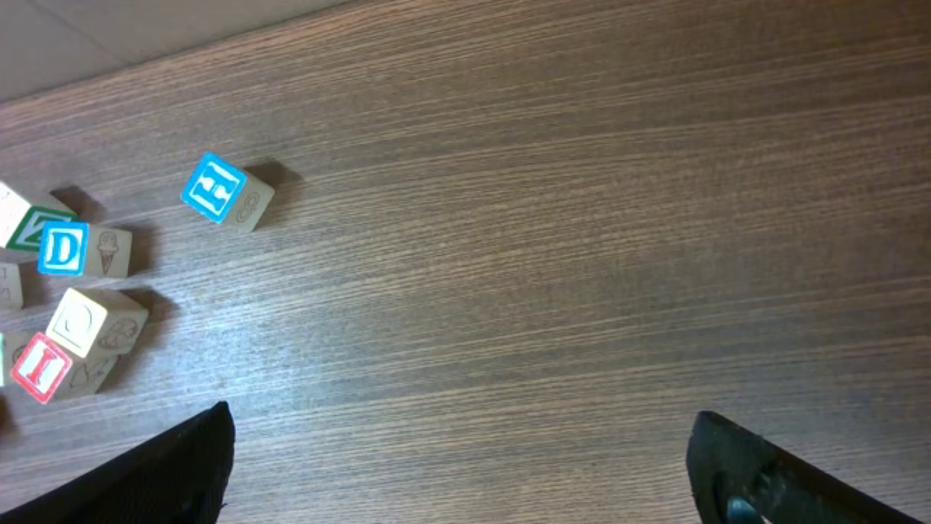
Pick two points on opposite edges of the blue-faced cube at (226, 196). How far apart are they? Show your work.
True size: about 3.1 cm
Opposite edges: (212, 221), (241, 170)
Size in pixels = sqrt((241 - 212)^2 + (221 - 170)^2) = 59 px
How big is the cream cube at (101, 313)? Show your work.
True size: about 3.8 cm
Opposite edges: (80, 355), (114, 291)
Size in pixels = sqrt((114 - 80)^2 + (355 - 291)^2) = 72 px
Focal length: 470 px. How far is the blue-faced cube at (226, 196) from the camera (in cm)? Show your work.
Depth = focal length * true size / size in pixels = 470 * 3.1 / 59 = 24.7 cm
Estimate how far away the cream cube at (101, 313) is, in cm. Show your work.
Depth = focal length * true size / size in pixels = 470 * 3.8 / 72 = 24.8 cm
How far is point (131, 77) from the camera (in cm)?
30.2
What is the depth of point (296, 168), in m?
0.28
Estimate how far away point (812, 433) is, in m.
0.23
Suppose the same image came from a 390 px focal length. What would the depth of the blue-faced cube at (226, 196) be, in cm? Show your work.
Depth = focal length * true size / size in pixels = 390 * 3.1 / 59 = 20.5 cm
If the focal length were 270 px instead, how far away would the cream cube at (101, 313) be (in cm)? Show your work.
Depth = focal length * true size / size in pixels = 270 * 3.8 / 72 = 14.2 cm
